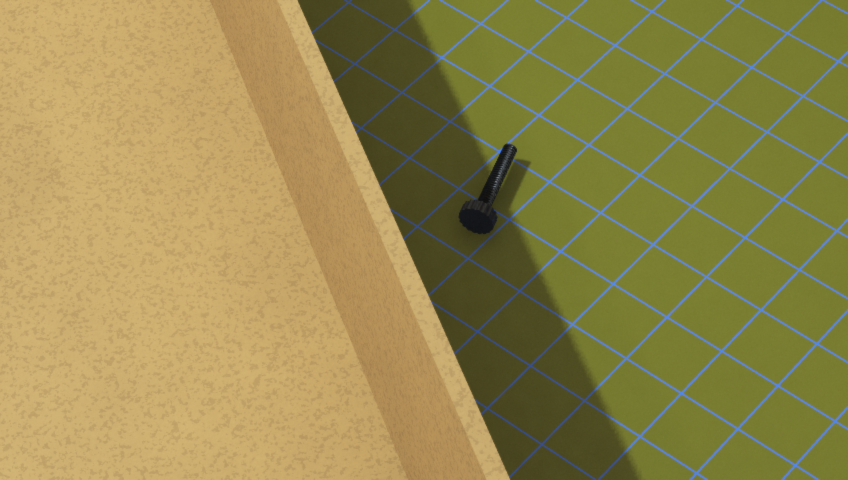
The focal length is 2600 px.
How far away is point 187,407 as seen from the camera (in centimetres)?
63.3

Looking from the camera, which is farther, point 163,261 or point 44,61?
point 44,61

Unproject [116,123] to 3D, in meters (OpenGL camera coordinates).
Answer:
(-0.082, 0.031, -0.694)

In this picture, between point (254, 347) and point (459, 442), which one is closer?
point (459, 442)

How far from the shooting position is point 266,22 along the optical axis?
0.644 meters

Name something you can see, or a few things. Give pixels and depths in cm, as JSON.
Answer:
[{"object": "bolt", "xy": [481, 208], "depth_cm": 66.5}]

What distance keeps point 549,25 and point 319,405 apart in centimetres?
14.5

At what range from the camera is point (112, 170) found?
68.3 cm

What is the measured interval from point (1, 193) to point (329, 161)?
0.112 m

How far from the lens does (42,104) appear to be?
2.291ft

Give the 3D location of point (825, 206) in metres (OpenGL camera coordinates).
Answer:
(0.104, 0.009, -0.676)

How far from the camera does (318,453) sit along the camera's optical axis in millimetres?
624

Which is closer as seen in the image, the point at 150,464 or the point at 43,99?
the point at 150,464

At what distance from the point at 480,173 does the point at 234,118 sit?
68mm

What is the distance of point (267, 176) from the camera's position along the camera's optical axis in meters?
0.681

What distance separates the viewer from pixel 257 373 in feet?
2.098

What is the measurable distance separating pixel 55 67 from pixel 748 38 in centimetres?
19.0

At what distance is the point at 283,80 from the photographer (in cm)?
64.2
